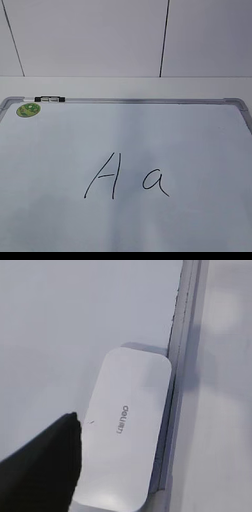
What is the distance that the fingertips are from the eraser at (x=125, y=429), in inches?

5.7

